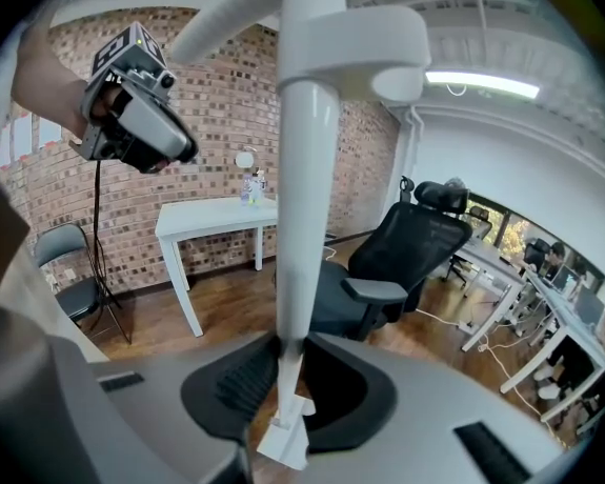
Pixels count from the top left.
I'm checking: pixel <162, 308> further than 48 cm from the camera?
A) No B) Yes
B) Yes
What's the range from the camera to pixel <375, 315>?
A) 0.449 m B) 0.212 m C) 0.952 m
A) 0.449 m
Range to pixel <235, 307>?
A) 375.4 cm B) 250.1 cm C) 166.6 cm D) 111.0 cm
D) 111.0 cm
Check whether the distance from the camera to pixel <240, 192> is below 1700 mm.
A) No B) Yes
B) Yes
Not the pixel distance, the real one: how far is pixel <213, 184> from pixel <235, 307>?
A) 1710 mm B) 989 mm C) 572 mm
B) 989 mm
